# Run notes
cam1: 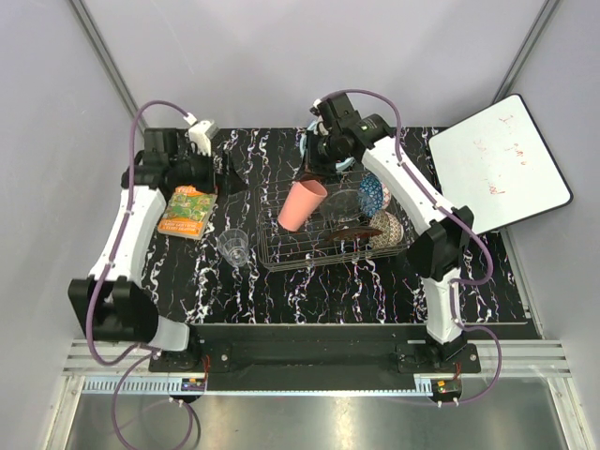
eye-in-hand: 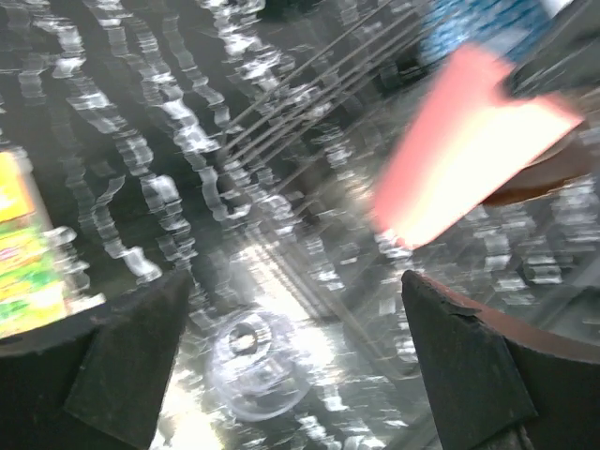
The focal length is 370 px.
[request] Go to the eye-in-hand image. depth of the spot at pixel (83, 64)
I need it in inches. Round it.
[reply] ~13 inches
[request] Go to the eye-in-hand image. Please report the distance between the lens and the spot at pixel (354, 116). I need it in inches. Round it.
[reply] ~17 inches
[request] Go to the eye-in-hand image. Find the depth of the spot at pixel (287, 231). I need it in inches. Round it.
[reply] ~16 inches
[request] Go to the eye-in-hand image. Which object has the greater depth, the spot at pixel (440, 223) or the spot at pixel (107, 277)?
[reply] the spot at pixel (107, 277)
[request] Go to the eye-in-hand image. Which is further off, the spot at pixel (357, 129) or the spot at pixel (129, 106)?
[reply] the spot at pixel (357, 129)
